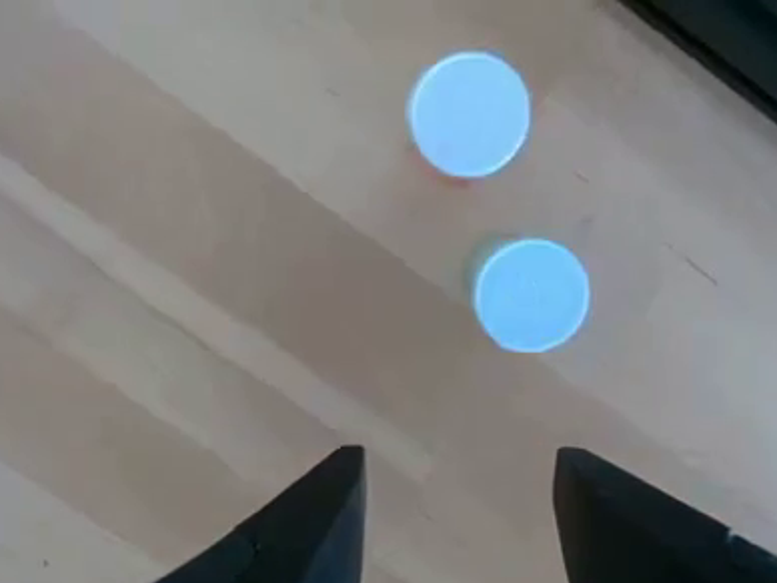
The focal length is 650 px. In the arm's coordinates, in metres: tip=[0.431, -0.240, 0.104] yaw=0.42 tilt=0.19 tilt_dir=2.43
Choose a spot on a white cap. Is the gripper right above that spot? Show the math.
White cap: at (469, 101)
Where the gripper would land: (461, 353)
Error right in the image: about 0.000 m
Error up in the image: about 0.067 m
Image right, in the arm's axes = (cos(yaw), sin(yaw)) = (cos(0.42), sin(0.42)) = (0.913, 0.408)
Image up, in the arm's axes = (-sin(yaw), cos(yaw)) = (-0.408, 0.913)
Move = error right * image right + error up * image up = 0.000 * (0.913, 0.408) + 0.067 * (-0.408, 0.913) = (-0.027, 0.061) m
Goal = tip + move = (0.431, -0.240) + (-0.027, 0.061) = (0.404, -0.179) m
Distance to move = sqrt((-0.027)^2 + 0.061^2) = 0.067 m
Lined up (within 0.02 m)? 0.067 >= 0.02, so no
